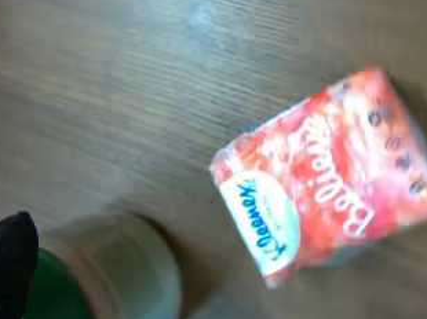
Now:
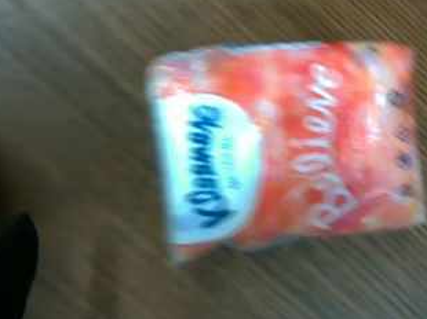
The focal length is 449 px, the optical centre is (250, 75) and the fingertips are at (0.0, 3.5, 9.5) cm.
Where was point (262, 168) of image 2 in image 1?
[294, 209]
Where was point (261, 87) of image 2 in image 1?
[273, 152]
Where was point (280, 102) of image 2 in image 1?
[289, 158]
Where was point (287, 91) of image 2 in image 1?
[291, 148]
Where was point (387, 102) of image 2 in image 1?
[368, 124]
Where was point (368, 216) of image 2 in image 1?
[396, 216]
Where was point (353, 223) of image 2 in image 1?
[383, 226]
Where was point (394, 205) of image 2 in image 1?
[413, 201]
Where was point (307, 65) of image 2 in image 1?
[300, 122]
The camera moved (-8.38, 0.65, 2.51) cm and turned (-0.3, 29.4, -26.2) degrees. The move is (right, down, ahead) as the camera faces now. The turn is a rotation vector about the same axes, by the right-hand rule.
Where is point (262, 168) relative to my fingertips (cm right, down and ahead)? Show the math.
In image 1: (294, 209)
Lens distortion: small
Without the rotation = (294, 209) rotated by (0.3, -29.4, 26.2) degrees = (-15, 172)
Shift in x = -15 - 262 = -277 px
Pixels from centre = -15 - 250 = -265 px
Depth = (focal length × move right - pixels from centre × move ahead) / shift = (449 × (-8.38) - (-265) × 2.51) / (-277) = (-3762.62 - (-665.15)) / (-277) = -3097.47 / (-277) = 11.2 cm
Right of the camera = (x - centre x) × depth / focal length = (262 - 250) × 11.2 / 449 = 0.3 cm
Down from the camera = (y - centre y) × depth / focal length = (168 - 75) × 11.2 / 449 = 2.3 cm
Offset = (right, down, depth) - fingertips = (0.3, 2.3, 11.2) - (0.0, 3.5, 9.5) = (0.3, -1.2, 1.7) cm
Between the fingers? no
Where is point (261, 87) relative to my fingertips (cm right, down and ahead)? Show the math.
In image 1: (273, 152)
Lens distortion: small
Without the rotation = (273, 152) rotated by (0.3, -29.4, 26.2) degrees = (-8, 105)
Shift in x = -8 - 261 = -269 px
Pixels from centre = -8 - 250 = -258 px
Depth = (focal length × move right - pixels from centre × move ahead) / shift = (449 × (-8.38) - (-258) × 2.51) / (-269) = (-3762.62 - (-647.58)) / (-269) = -3115.04 / (-269) = 11.6 cm
Right of the camera = (x - centre x) × depth / focal length = (261 - 250) × 11.6 / 449 = 0.3 cm
Down from the camera = (y - centre y) × depth / focal length = (87 - 75) × 11.6 / 449 = 0.3 cm
Offset = (right, down, depth) - fingertips = (0.3, 0.3, 11.6) - (0.0, 3.5, 9.5) = (0.3, -3.2, 2.1) cm
Between the fingers? no
